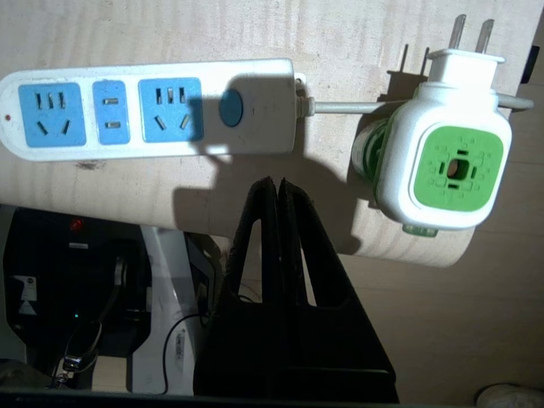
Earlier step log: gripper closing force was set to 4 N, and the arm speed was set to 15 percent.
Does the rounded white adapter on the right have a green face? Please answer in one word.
Yes
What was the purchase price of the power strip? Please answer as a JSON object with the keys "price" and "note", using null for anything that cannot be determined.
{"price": null, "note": "The price cannot be determined from the photo."}
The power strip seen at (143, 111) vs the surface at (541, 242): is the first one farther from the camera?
Nope.
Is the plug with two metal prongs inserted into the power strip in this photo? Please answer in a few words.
No, it is not inserted.
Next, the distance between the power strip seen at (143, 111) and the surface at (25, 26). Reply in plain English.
~10 centimeters
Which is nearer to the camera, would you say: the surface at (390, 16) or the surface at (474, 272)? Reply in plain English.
Looks like the surface at (390, 16).
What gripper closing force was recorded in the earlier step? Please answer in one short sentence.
The gripper closing force was set to 4 N.
